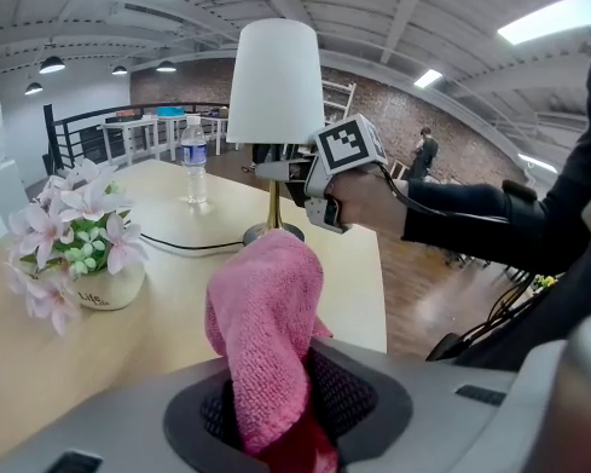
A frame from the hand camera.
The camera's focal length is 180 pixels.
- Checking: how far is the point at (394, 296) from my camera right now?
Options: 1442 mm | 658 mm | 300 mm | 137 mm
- 1442 mm
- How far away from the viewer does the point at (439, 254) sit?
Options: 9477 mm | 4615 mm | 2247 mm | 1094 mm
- 2247 mm
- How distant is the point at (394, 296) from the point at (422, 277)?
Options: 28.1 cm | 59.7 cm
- 59.7 cm
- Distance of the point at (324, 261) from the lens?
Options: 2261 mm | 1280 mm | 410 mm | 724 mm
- 410 mm
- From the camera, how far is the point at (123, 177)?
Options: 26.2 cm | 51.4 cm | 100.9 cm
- 51.4 cm
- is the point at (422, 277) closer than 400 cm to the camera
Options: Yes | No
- Yes
